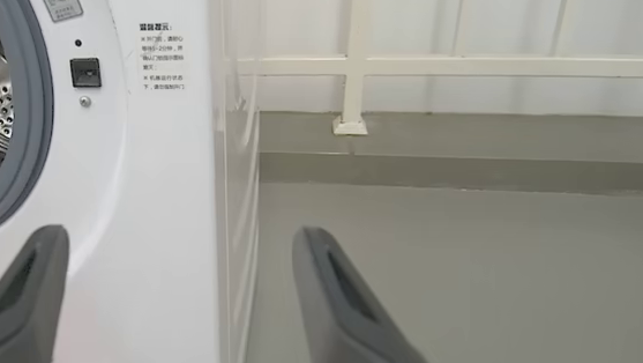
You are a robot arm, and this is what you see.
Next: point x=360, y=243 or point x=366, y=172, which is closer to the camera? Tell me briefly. I'd say point x=360, y=243.
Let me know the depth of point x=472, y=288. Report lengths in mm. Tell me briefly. 1035mm or so.
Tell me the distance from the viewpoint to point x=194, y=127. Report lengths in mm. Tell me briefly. Point x=194, y=127 sits about 409mm away.
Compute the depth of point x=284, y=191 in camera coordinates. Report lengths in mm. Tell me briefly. Depth: 1317mm.
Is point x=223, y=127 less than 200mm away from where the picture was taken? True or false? False
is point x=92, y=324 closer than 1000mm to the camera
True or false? True
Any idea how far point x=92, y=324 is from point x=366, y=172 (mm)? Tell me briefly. About 939mm.
